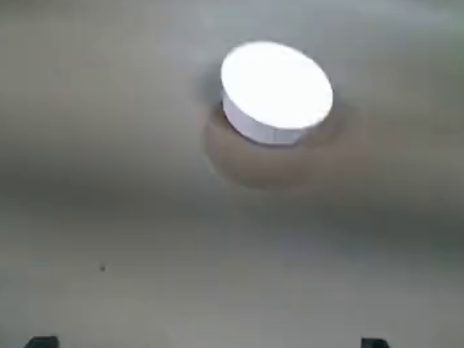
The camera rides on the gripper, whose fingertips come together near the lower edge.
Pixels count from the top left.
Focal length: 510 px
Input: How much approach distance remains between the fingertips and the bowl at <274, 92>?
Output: 379 millimeters.
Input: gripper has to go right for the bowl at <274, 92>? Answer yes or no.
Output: yes
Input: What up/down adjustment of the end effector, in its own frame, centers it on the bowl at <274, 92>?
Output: Up: 93 millimeters.
